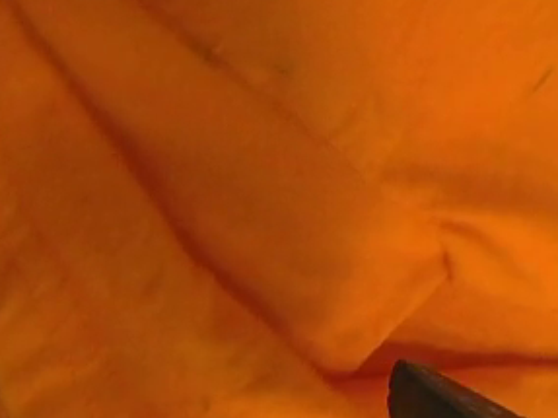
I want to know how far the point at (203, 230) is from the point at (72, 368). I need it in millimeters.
38mm
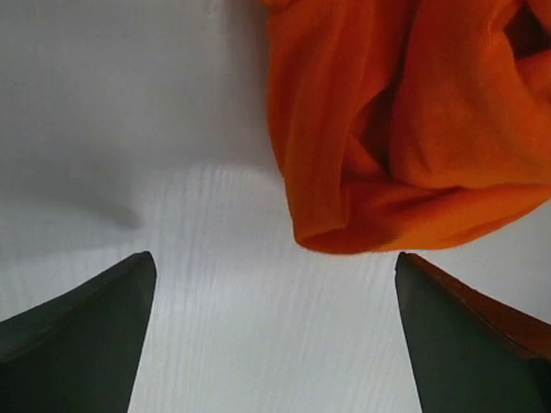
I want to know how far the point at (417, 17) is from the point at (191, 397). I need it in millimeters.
164mm
